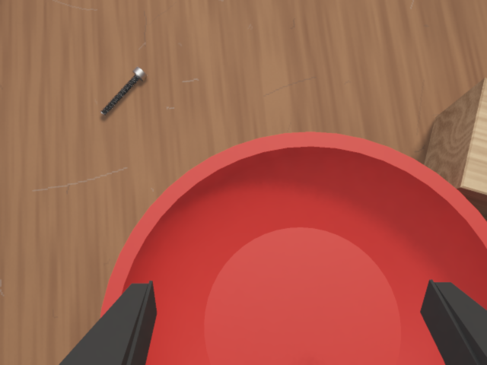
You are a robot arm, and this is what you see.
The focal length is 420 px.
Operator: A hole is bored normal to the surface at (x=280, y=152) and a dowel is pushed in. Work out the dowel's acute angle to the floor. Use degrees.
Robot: Around 7 degrees.
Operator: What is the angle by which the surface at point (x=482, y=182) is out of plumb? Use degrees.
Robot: Around 90 degrees.
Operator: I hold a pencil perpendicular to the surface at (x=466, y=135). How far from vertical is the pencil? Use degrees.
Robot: Around 90 degrees.
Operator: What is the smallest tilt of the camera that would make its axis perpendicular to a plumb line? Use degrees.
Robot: Around 79 degrees.
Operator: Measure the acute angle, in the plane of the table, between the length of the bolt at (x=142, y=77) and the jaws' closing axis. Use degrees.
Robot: Around 50 degrees.
